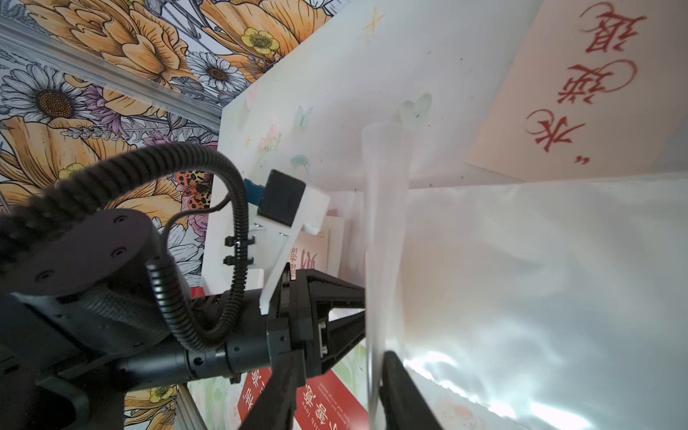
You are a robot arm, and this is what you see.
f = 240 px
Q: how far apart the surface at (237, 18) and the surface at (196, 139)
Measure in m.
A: about 0.396m
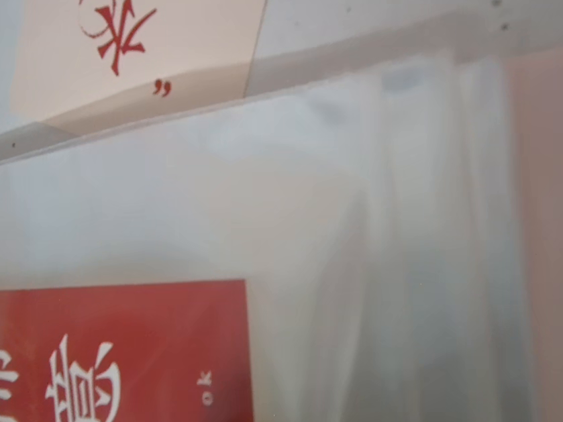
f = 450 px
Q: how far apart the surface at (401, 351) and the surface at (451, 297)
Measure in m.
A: about 0.016m
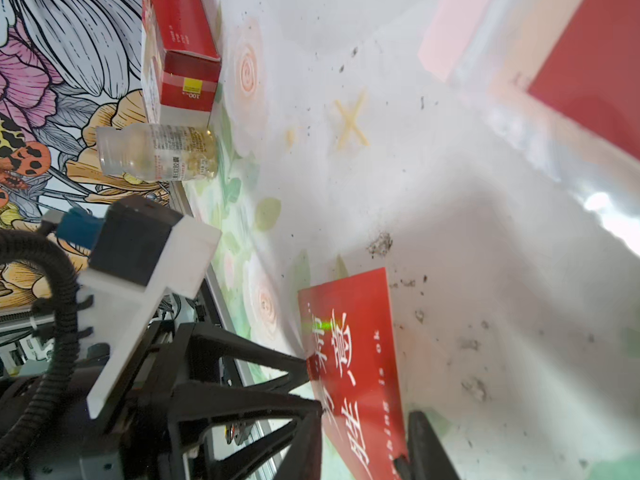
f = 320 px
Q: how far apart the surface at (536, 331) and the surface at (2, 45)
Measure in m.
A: about 0.555m
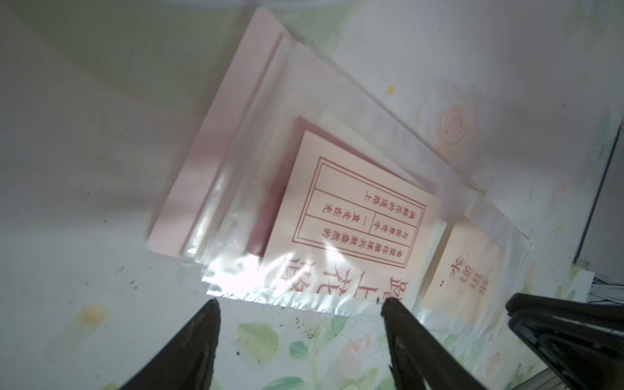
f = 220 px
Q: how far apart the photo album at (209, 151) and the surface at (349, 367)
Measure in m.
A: about 0.223m
